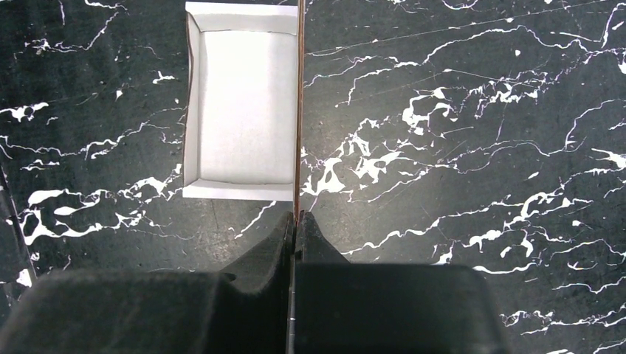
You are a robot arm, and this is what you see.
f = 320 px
Depth reading at the spot at pixel (x=251, y=130)? Answer: 246mm
Depth reading at the spot at pixel (x=351, y=122)? Answer: 254mm
Depth reading at the spot at pixel (x=127, y=217)? Answer: 247mm
Depth reading at the spot at pixel (x=277, y=26)? Answer: 236mm
Depth reading at the spot at pixel (x=251, y=152)? Answer: 248mm
Depth reading at the spot at pixel (x=150, y=102)? Answer: 241mm
